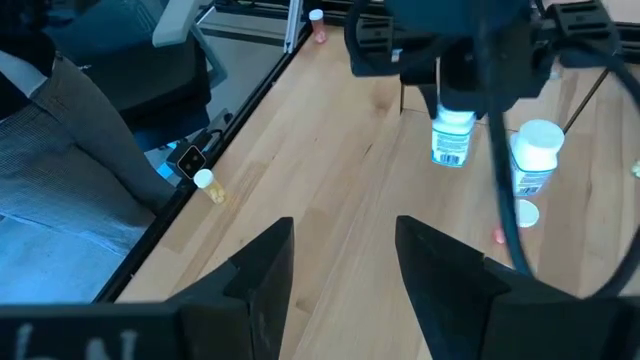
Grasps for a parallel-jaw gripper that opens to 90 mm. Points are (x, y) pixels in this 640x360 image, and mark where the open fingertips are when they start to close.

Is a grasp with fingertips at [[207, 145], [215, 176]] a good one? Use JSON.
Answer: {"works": false, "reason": "misses"}

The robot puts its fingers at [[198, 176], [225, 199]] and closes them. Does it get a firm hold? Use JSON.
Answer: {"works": true}

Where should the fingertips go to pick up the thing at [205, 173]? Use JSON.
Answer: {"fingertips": [[198, 197], [224, 177]]}

